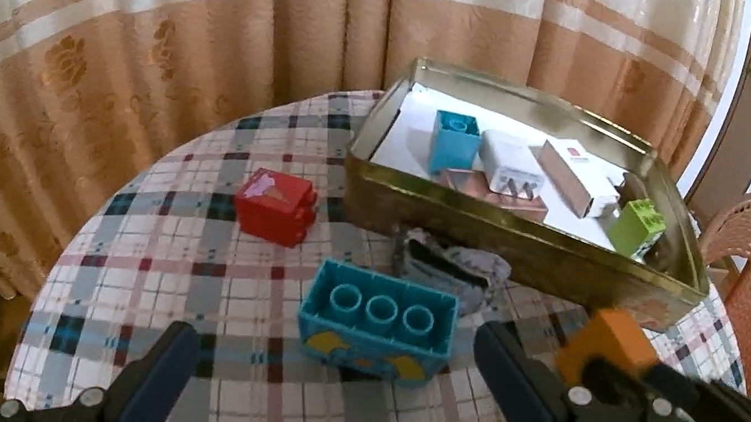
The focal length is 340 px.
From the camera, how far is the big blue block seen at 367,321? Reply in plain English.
13.5 centimeters, roughly.

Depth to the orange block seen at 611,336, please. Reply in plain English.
The camera is 11.5 centimeters from the orange block seen at 611,336.

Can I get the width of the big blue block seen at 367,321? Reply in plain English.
6.4 centimeters

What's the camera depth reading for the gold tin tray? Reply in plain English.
It's roughly 17.0 centimeters from the lens.

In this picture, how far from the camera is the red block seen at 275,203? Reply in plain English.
Roughly 19.3 centimeters.

